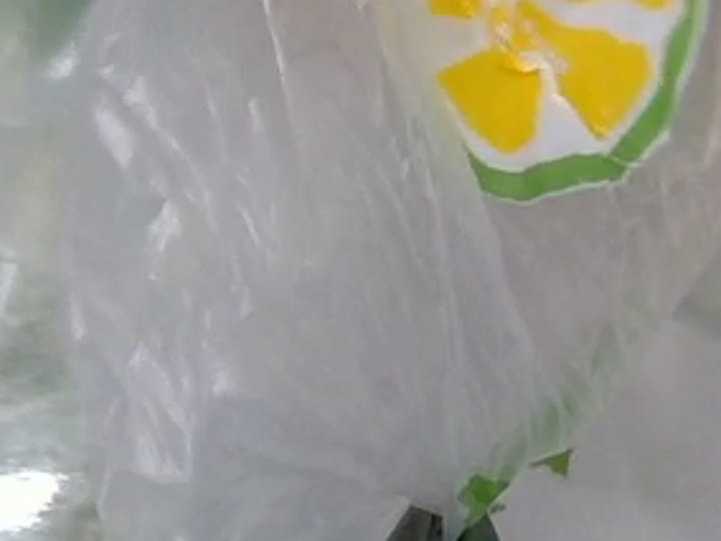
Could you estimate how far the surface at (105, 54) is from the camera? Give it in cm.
25.5 cm

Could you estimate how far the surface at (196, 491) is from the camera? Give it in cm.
26.1 cm

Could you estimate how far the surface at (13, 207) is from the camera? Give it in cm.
25.4 cm

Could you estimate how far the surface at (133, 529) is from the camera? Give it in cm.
25.9 cm

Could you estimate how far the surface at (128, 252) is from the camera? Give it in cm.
25.7 cm

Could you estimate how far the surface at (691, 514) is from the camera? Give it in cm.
28.7 cm

